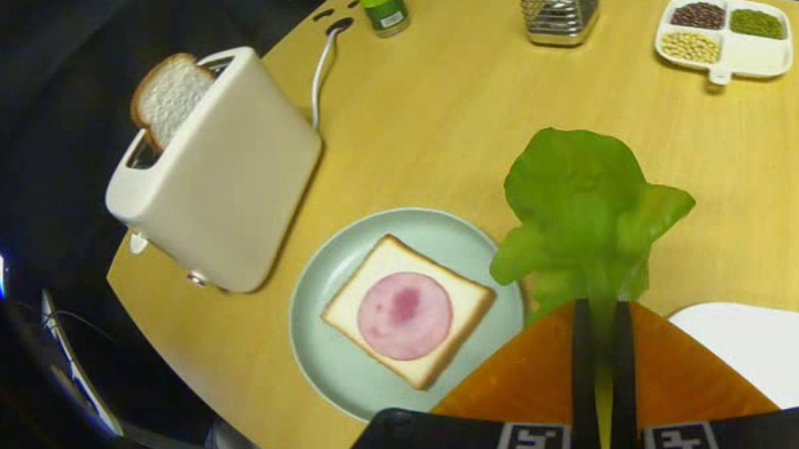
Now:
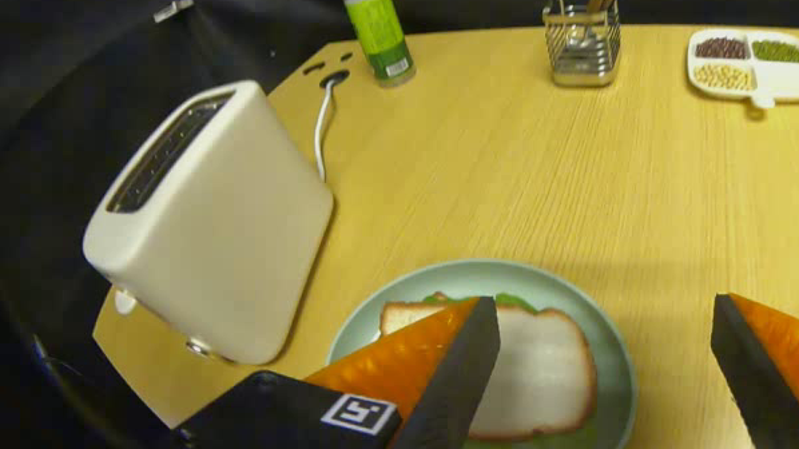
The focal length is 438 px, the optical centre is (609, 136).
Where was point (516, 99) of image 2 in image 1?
[491, 56]
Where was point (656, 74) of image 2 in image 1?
[627, 37]
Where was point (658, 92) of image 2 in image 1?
[623, 57]
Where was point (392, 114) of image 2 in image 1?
[383, 63]
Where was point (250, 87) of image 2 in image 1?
[246, 52]
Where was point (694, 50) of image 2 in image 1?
[669, 15]
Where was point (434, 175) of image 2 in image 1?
[408, 128]
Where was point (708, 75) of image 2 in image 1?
[675, 43]
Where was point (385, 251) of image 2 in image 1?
[357, 196]
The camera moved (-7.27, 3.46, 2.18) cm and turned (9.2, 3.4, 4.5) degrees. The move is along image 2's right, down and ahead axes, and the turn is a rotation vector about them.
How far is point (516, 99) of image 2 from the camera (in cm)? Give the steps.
Match in image 1: (491, 56)
Lens distortion: too large to triangulate
Estimated depth: about 51.8 cm
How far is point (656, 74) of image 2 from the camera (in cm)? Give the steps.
Match in image 1: (627, 37)
Lens distortion: too large to triangulate
Estimated depth: about 54.2 cm
